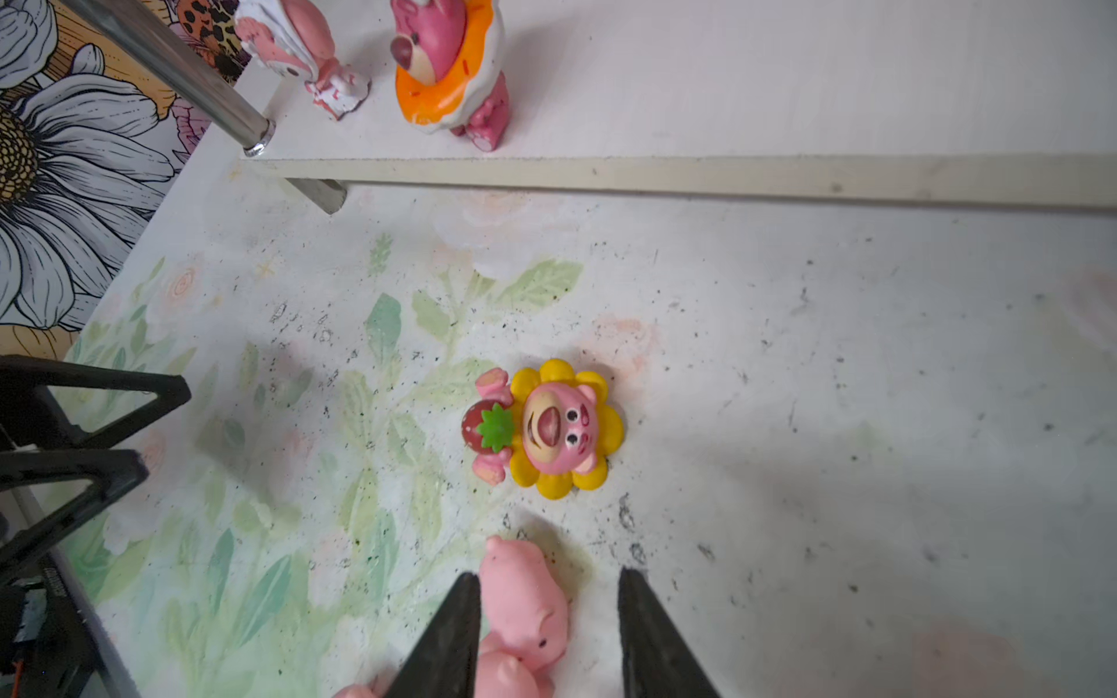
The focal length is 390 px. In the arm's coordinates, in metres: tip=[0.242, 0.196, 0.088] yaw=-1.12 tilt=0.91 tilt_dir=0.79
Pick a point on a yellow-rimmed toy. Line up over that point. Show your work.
Yellow-rimmed toy: at (556, 429)
Going straight down, the gripper lands at: (620, 567)
Offset right in the image ≈ -0.015 m
Offset up in the image ≈ 0.049 m
Image right, in the arm's axes = (cos(yaw), sin(yaw)) = (cos(-1.12), sin(-1.12)) = (0.436, -0.900)
Image up, in the arm's axes = (-sin(yaw), cos(yaw)) = (0.900, 0.436)
Move = offset right × image right + offset up × image up = -0.015 × (0.436, -0.900) + 0.049 × (0.900, 0.436) = (0.038, 0.035) m
Goal = tip + move = (0.242, 0.196) + (0.038, 0.035) = (0.280, 0.231) m
Distance to move = √(0.038² + 0.035²) = 0.052 m
Lined up before the move (within 0.02 m)? 0.052 ≥ 0.02, so no
